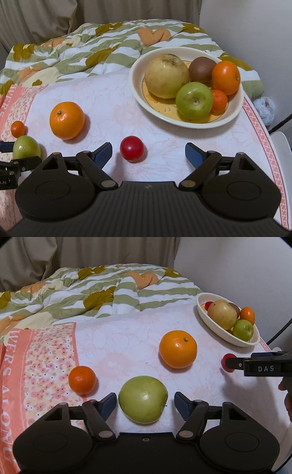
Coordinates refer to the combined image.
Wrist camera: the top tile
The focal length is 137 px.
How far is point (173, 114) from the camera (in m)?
0.20
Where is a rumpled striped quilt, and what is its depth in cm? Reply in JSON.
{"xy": [91, 47], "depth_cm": 72.2}
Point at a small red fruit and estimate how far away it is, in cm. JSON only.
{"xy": [132, 148], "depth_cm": 15.6}
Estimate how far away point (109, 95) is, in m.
0.24
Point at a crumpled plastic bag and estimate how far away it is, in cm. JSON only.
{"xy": [265, 107], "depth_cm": 51.7}
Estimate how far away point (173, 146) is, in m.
0.18
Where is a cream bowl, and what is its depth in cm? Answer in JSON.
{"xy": [235, 109], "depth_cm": 17.1}
